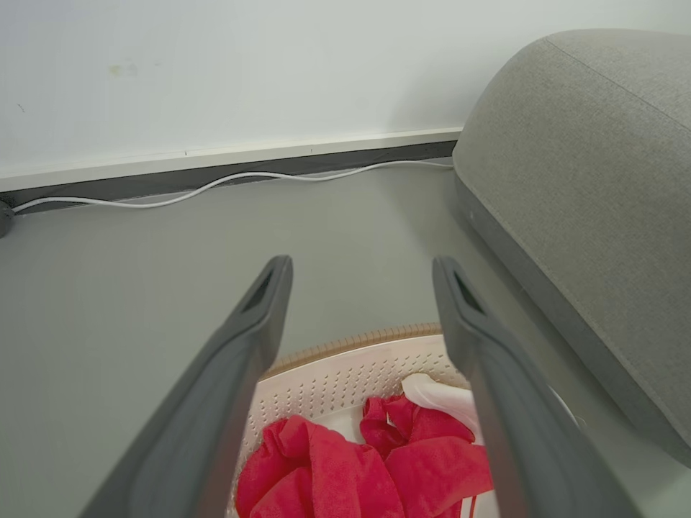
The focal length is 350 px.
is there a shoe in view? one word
No

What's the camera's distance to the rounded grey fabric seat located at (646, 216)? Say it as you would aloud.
Thirty-four centimetres.

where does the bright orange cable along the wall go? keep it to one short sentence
The cable is white, not orange, and it runs along the base of the wall toward the grey upholstered piece.

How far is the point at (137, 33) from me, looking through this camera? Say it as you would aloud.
Forty centimetres.

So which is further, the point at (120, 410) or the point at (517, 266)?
The point at (517, 266).

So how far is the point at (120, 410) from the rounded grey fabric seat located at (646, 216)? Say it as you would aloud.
Fifty-seven centimetres.

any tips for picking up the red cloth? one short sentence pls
Pinch a raised fold of the cloth and lift it slowly so it doesn't snag on the basket.

